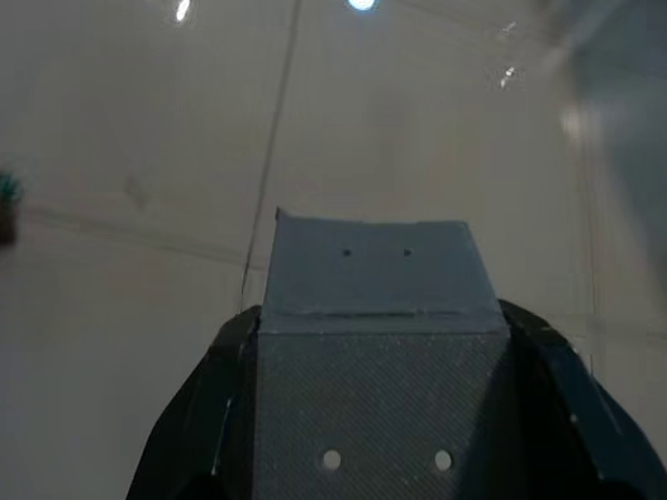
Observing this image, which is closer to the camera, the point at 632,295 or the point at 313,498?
the point at 313,498

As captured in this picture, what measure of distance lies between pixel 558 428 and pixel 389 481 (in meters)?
0.028

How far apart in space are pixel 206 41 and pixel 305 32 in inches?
6.65

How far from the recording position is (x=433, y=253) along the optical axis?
112 mm

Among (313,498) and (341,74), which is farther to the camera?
(341,74)

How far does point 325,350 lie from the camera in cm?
8.8

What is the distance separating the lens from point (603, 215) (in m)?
0.950

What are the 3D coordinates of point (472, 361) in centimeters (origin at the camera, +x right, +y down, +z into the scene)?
(2.4, 1.9, 8.8)

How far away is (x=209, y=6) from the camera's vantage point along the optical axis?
0.866m

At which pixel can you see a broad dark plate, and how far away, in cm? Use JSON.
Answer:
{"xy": [372, 366], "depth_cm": 8.7}

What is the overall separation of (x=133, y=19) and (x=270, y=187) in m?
0.367

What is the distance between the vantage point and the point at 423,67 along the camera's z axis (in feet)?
3.051

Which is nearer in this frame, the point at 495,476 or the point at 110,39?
the point at 495,476

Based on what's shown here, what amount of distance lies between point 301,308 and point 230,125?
30.50 inches

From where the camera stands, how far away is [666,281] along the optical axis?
947 millimetres

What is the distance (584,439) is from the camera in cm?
6.7

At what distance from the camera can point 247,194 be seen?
0.797m

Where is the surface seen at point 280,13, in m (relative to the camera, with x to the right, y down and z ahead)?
(-0.091, -0.409, 0.891)
